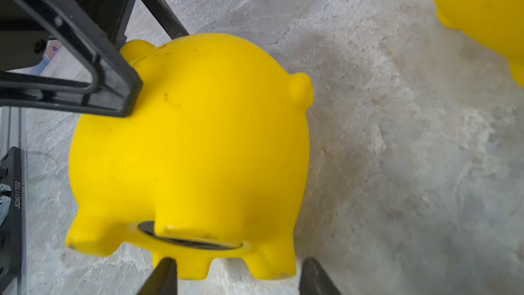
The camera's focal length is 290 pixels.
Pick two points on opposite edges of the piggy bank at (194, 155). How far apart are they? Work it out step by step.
True span ≈ 9.5 cm
Endpoints: (72, 140), (307, 169)
Span in pixels = √((307 − 72)² + (169 − 140)²) = 237 px
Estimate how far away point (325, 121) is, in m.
0.173
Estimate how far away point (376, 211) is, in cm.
13.9
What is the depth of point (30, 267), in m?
0.280
